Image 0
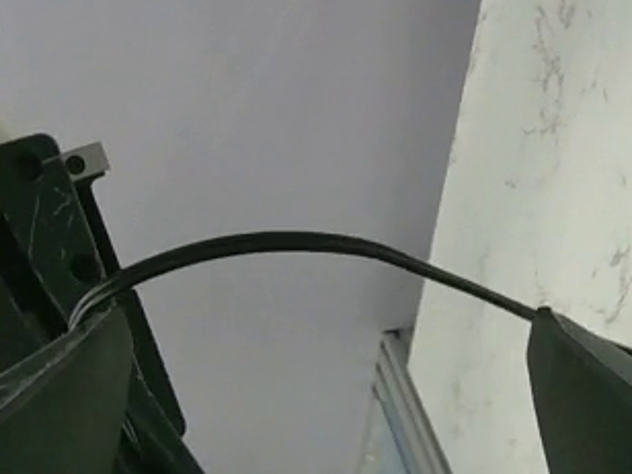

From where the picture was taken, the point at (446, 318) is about 24.9 inches away.
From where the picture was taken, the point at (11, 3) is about 21.0 inches away.
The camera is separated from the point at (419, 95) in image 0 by 25.1 inches.
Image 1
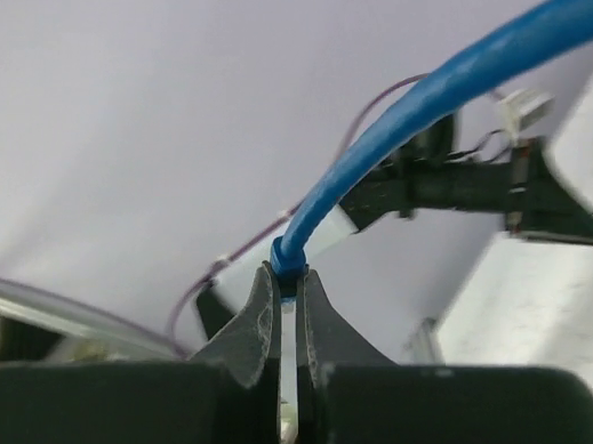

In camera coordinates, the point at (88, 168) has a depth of 31.8 inches.
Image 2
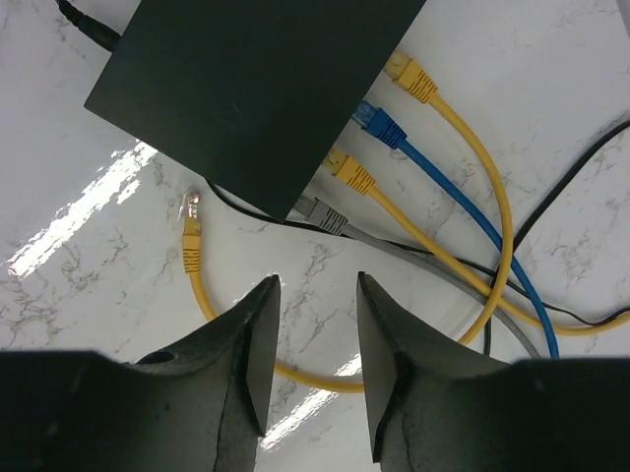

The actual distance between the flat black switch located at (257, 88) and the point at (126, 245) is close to 4.4 inches.
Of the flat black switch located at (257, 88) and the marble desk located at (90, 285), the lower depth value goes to the flat black switch.
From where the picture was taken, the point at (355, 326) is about 10.0 inches away.
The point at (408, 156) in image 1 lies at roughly 19.3 inches from the camera.
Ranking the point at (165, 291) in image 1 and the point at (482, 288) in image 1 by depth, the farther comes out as the point at (165, 291) in image 1.
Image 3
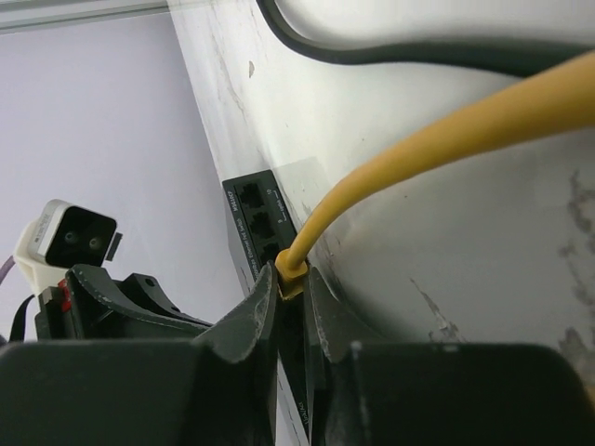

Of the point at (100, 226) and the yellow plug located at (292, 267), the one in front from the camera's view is the yellow plug located at (292, 267).
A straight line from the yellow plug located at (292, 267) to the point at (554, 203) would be 3.6 inches long.
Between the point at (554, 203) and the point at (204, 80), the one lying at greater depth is the point at (204, 80).
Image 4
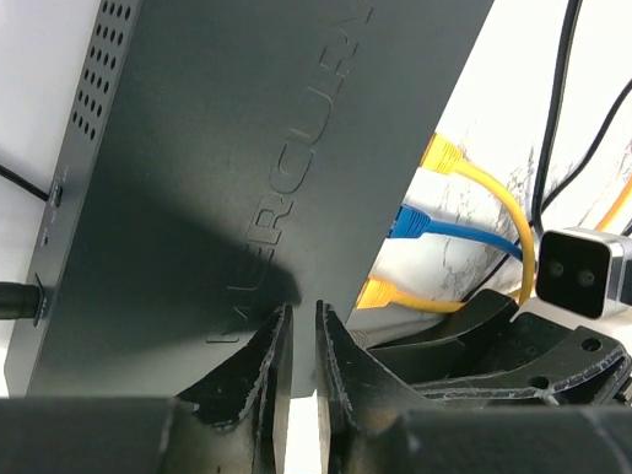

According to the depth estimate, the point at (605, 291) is 9.6 inches from the camera.
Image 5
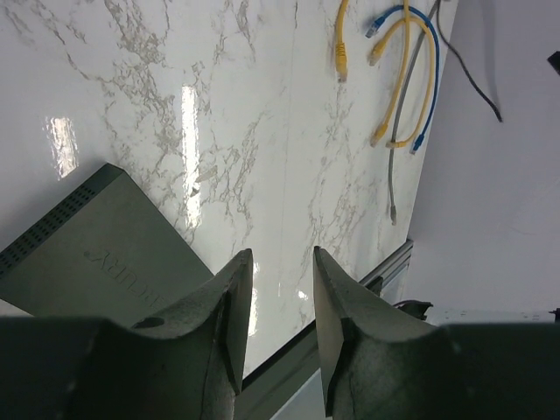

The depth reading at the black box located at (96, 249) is 8.9 inches.
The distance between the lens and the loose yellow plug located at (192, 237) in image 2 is 8.0 inches.
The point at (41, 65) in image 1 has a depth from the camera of 28.6 inches.
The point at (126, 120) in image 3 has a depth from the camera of 18.0 inches.
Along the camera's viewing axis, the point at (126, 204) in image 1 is 33.0 inches out.
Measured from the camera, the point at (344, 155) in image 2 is 8.1 inches away.
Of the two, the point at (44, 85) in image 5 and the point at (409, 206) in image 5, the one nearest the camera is the point at (44, 85) in image 5.
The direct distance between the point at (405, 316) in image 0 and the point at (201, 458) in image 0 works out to 10.2 inches.
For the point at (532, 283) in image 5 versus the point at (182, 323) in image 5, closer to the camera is the point at (182, 323) in image 5.
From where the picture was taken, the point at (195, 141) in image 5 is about 11.4 inches away.
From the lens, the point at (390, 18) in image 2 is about 6.7 inches away.
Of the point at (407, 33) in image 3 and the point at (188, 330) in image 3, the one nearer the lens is the point at (407, 33) in image 3.
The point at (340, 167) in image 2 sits 8.1 inches from the camera.
